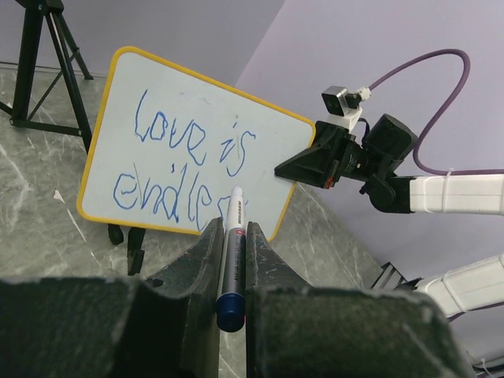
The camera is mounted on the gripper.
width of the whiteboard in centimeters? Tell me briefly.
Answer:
Somewhere near 28.8 centimeters.
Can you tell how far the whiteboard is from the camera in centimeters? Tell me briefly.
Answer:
It's roughly 39.1 centimeters from the lens.
